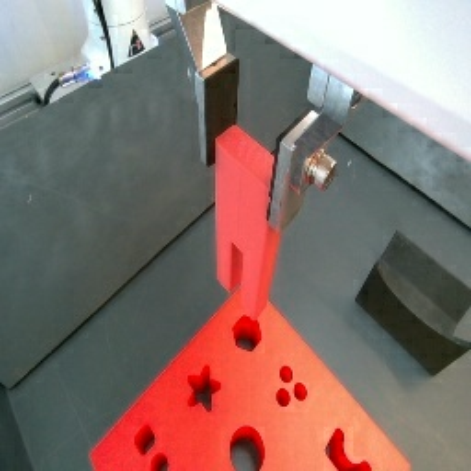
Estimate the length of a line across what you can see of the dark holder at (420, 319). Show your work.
True size ~ 11.0 cm
Opposite edges: (390, 334), (447, 274)
Apparent size = sqrt((447 - 390)**2 + (334 - 274)**2) = 83 px
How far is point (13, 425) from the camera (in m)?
0.33
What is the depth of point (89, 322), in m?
0.40
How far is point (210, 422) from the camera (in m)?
0.30
